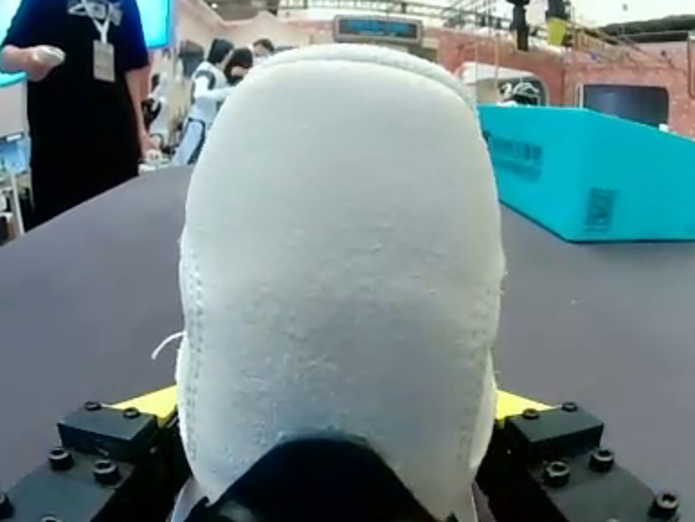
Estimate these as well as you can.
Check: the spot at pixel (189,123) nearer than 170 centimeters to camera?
no
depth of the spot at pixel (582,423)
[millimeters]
~69 millimeters
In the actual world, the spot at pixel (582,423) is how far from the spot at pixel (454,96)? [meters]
~0.076 meters
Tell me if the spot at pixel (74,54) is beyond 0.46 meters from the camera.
yes
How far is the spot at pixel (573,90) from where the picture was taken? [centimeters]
~570.5 centimeters
